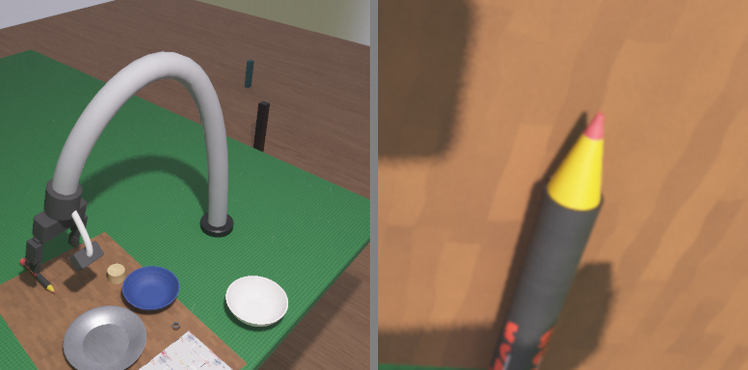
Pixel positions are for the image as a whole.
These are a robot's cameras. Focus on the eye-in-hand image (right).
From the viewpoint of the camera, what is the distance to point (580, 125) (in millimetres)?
150

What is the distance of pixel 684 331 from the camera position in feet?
0.700

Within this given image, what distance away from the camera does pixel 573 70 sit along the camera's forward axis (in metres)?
0.140

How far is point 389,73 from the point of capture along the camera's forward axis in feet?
0.424

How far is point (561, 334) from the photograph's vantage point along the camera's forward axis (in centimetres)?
19.9
